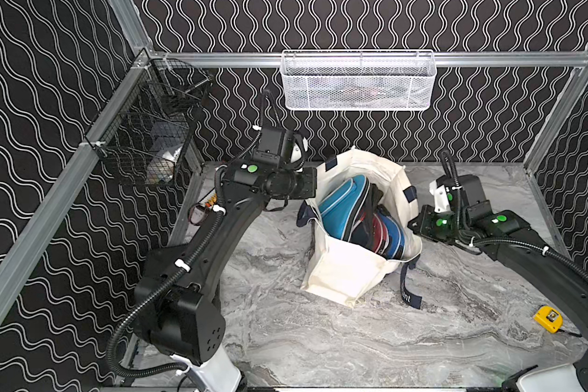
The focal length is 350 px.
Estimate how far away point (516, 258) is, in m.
0.56
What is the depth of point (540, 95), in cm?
105.7
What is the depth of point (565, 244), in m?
1.08
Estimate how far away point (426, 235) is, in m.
0.74
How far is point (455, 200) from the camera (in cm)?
65.0
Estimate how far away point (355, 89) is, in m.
0.97
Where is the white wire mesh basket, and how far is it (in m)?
(359, 79), 1.296 m
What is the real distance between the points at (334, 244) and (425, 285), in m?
0.35
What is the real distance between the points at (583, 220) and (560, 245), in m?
0.13
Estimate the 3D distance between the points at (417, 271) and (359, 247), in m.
0.31
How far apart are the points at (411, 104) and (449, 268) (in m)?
0.47
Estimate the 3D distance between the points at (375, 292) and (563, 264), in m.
0.51
